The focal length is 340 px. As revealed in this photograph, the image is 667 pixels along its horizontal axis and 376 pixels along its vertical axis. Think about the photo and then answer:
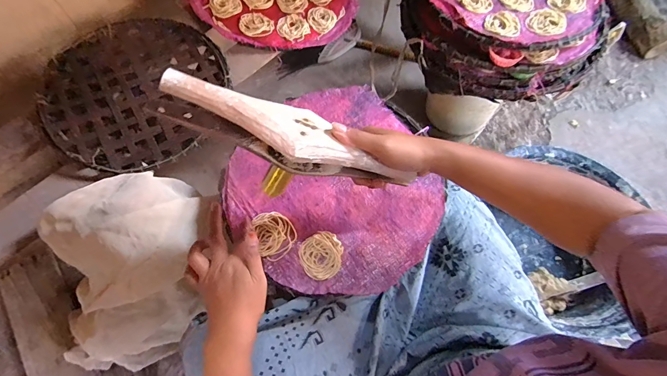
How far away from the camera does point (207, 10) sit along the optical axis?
0.751m

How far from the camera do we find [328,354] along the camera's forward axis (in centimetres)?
48.8

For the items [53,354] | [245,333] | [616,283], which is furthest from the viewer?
[53,354]

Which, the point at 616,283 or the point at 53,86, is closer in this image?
the point at 616,283

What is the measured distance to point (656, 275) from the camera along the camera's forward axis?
0.885 ft

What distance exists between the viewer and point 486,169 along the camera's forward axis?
383mm

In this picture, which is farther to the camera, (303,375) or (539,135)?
(539,135)

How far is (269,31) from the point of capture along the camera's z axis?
0.753 m

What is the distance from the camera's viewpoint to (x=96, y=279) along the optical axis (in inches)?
22.37

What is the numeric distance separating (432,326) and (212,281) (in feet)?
1.141

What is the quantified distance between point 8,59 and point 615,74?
1.729 m

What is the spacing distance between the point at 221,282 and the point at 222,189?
172 mm

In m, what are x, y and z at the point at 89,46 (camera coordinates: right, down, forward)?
(-0.491, -0.285, 0.682)

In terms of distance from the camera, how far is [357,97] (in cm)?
61.4

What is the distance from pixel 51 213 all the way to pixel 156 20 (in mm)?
453

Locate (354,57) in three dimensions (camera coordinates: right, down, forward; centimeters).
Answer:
(7.6, -46.2, 119.5)

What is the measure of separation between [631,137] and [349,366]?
109.2 cm

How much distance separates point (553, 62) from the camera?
0.659m

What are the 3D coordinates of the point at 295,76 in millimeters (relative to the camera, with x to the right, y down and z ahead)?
(-131, -384, 1166)

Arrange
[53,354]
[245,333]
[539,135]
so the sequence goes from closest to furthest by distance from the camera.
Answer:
[245,333]
[53,354]
[539,135]

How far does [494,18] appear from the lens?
67.0 cm

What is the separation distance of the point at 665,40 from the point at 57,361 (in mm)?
1934

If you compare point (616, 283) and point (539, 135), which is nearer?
point (616, 283)
